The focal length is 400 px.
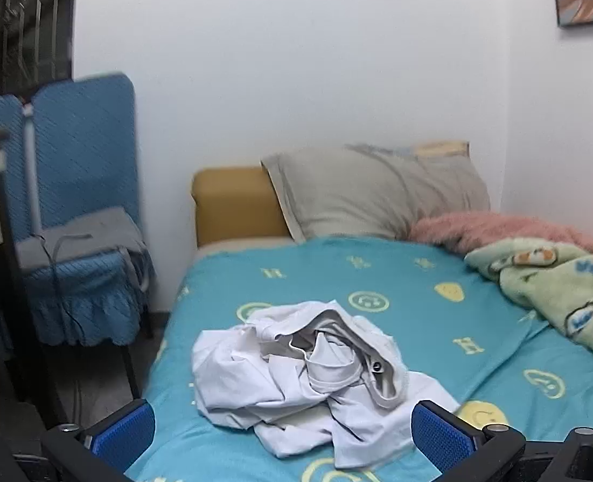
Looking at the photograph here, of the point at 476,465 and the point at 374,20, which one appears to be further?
the point at 374,20

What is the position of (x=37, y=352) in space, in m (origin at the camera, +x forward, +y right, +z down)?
(0.649, -0.511, 0.200)

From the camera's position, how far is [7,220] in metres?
0.572

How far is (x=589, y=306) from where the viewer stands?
0.598m

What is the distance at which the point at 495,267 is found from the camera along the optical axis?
2.631ft

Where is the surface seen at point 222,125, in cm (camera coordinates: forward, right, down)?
(122.7, -23.1, -37.1)

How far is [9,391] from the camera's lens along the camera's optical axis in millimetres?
955

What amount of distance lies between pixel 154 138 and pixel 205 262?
1.766 ft

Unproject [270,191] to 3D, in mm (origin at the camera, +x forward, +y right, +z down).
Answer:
(1129, -72, -140)

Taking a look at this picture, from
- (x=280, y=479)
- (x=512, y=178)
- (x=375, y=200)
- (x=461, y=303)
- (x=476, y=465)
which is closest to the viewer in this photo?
(x=476, y=465)

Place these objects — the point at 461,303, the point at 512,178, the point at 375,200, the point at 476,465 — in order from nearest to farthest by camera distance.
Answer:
the point at 476,465 → the point at 461,303 → the point at 375,200 → the point at 512,178

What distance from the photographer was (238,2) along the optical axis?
112.6 cm

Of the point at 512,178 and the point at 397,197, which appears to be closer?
the point at 397,197

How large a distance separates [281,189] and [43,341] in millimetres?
765

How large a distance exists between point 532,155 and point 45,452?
4.920ft

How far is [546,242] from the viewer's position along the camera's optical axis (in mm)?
768

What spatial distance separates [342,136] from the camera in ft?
4.197

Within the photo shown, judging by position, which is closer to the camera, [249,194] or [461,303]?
[461,303]

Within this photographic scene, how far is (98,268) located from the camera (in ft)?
2.843

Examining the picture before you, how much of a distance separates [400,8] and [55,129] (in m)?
1.200

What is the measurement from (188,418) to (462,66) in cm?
139.2

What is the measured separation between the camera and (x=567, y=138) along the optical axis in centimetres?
103.6

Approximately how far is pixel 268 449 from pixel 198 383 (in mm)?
115
